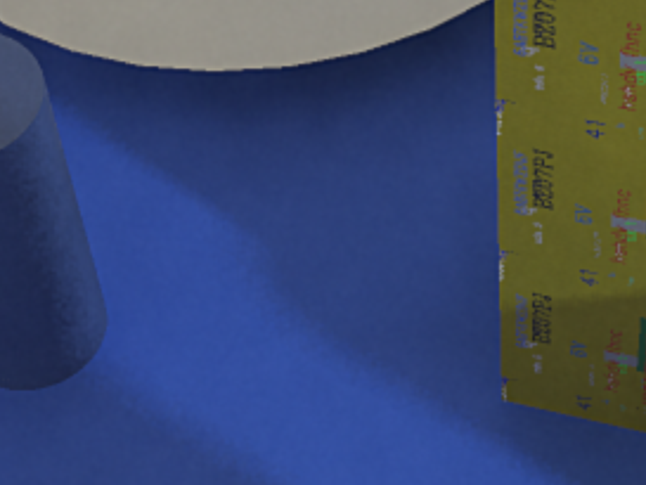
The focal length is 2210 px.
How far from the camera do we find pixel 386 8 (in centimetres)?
55.9

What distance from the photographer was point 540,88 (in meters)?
0.411

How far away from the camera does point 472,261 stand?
53.1 cm

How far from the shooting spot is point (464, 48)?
22.40 inches
